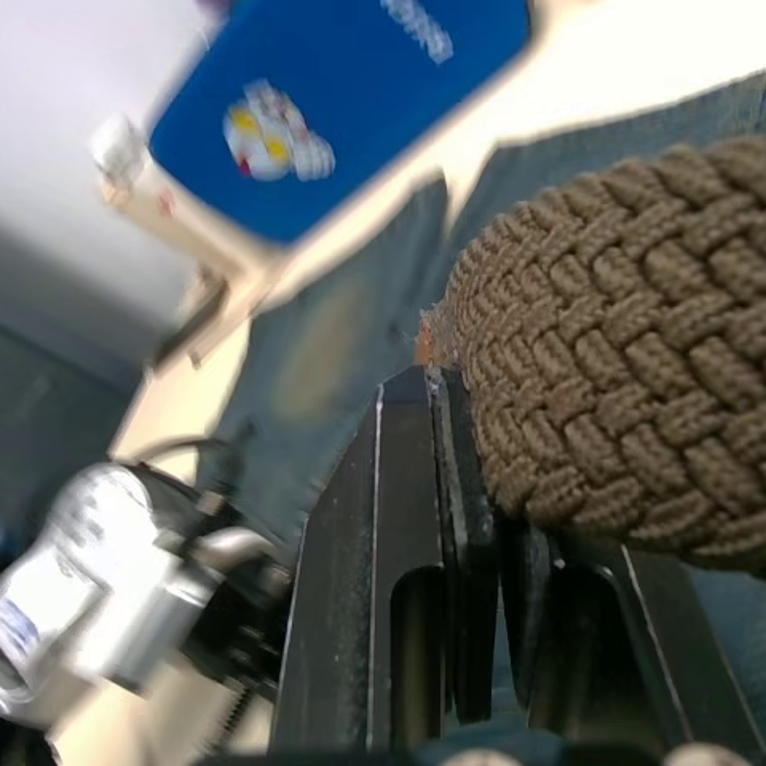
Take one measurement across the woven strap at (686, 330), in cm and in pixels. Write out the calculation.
Actual size ≈ 3.8 cm
Edges: (686, 149), (686, 559)
Size in the image = 559 - 149 = 410 px
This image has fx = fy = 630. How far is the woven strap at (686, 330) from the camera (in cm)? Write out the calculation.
Distance from the camera = focal length · actual size / size in the image = 630 · 3.8 / 410 = 5.8 cm
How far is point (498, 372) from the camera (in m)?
0.065
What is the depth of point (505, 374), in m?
0.064
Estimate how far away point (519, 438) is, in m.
0.061
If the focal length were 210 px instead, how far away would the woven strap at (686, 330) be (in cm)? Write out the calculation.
Distance from the camera = focal length · actual size / size in the image = 210 · 3.8 / 410 = 1.9 cm
